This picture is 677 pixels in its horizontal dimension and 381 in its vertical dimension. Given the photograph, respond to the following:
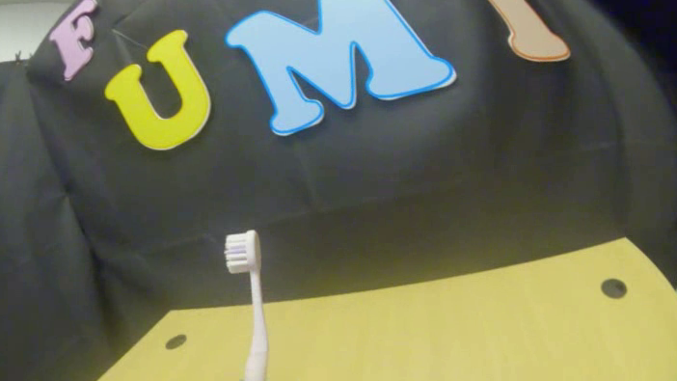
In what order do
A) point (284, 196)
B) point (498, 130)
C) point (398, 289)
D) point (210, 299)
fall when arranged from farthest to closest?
1. point (210, 299)
2. point (284, 196)
3. point (398, 289)
4. point (498, 130)

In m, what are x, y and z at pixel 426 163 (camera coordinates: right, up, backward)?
(0.155, 0.059, -0.530)

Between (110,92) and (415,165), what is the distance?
33.37 inches

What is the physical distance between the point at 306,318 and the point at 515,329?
38.3cm

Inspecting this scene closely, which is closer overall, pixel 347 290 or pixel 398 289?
pixel 398 289

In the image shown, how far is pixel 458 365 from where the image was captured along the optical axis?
1.088ft

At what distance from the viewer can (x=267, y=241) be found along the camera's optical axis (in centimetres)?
67.3

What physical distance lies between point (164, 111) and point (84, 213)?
53.1cm

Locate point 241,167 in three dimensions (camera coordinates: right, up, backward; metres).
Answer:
(-0.206, 0.061, -0.654)

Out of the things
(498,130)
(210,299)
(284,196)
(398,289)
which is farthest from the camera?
(210,299)

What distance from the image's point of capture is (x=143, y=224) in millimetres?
771

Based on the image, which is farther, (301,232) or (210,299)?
(210,299)

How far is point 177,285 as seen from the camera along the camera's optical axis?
2.547 ft

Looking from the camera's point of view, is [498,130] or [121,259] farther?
[121,259]

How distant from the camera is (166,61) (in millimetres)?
646

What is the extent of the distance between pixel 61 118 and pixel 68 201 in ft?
1.205

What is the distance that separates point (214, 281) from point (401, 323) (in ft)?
1.706

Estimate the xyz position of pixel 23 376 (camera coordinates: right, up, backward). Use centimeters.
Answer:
(-88.1, -55.8, -36.6)

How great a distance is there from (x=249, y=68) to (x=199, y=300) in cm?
71.1

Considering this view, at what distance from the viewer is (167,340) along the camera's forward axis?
1.740ft

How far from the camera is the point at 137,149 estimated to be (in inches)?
28.52

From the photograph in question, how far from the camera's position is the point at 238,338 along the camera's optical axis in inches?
19.74

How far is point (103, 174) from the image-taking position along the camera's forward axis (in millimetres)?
776
